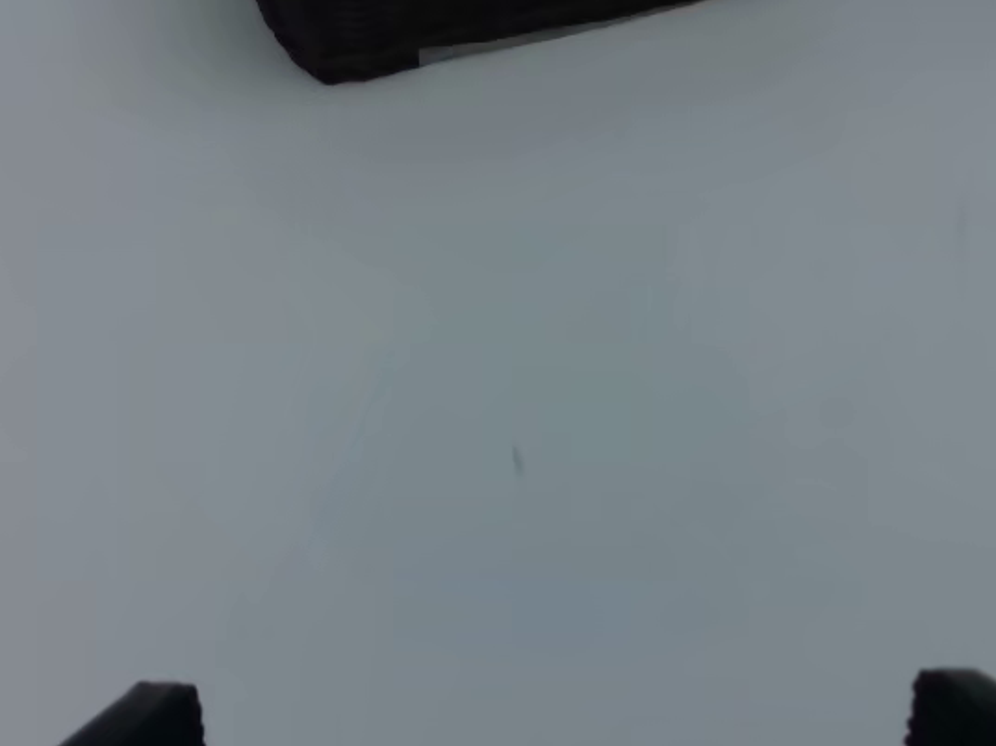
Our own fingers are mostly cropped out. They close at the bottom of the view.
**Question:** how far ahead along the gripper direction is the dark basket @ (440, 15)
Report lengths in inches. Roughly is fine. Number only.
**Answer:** 16

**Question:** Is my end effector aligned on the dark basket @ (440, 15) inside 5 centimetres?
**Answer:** no

